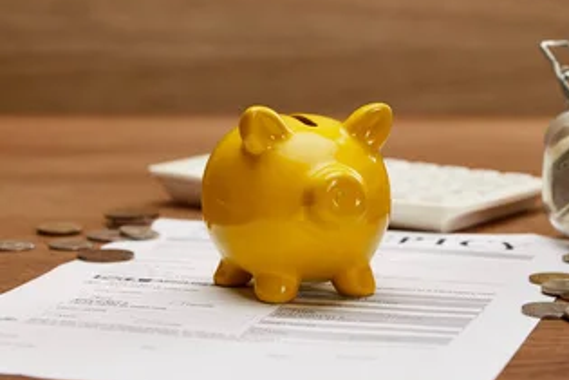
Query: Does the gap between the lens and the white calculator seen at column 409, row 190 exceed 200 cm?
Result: no
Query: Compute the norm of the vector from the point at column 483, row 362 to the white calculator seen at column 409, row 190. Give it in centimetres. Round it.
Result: approximately 29 cm
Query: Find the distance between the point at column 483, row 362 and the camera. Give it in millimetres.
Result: approximately 798 mm
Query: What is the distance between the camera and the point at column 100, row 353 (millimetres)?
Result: approximately 806 mm
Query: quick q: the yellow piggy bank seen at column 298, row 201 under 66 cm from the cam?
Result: no
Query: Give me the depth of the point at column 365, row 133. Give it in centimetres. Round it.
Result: approximately 91 cm
